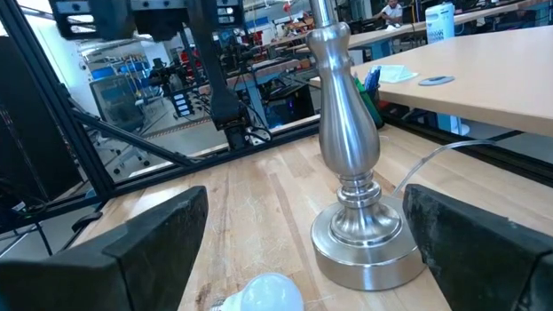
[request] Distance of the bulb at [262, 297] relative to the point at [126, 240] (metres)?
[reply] approx. 0.198 metres
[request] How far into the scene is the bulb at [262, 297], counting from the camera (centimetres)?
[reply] approx. 23.6 centimetres
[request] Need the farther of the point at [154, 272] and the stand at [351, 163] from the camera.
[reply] the stand at [351, 163]
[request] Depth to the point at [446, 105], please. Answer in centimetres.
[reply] approx. 52.7 centimetres
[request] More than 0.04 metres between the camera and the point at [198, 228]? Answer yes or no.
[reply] yes
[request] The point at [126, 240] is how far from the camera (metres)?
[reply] approx. 0.065 metres
